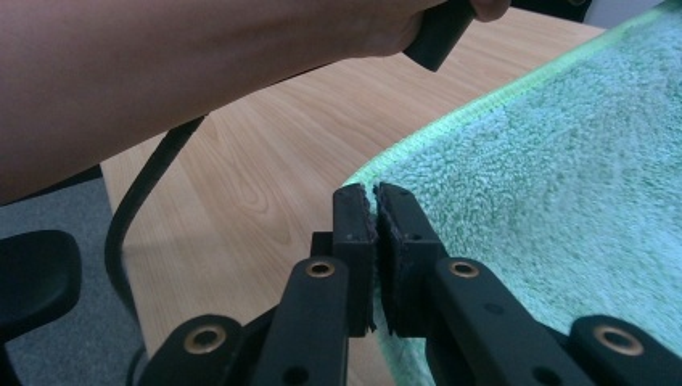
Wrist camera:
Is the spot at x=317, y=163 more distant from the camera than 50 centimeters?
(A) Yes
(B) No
B
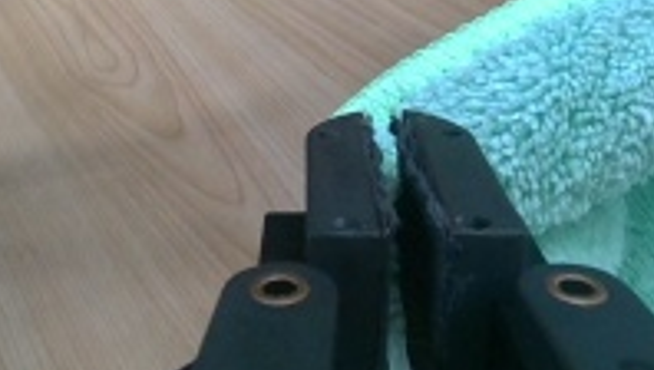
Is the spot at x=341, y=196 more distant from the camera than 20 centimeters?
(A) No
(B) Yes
A
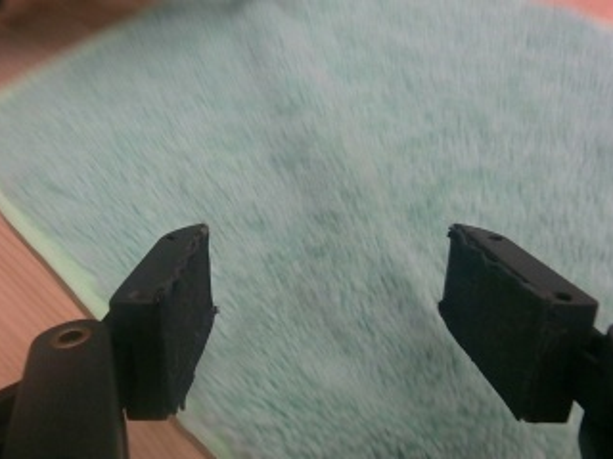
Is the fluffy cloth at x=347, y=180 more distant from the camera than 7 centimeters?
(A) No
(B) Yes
B
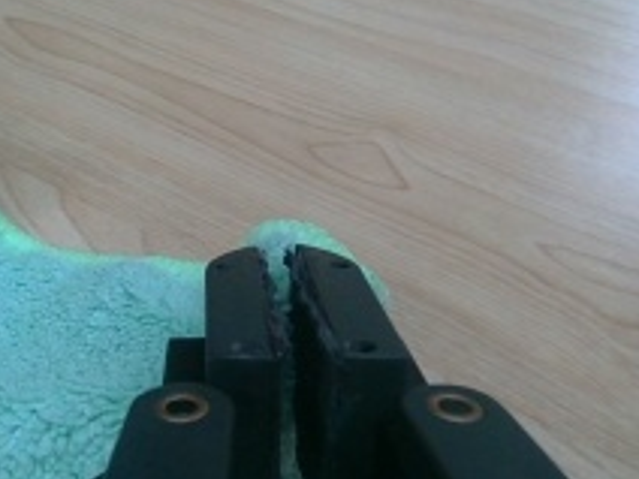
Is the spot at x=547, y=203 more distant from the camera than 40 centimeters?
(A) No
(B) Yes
A
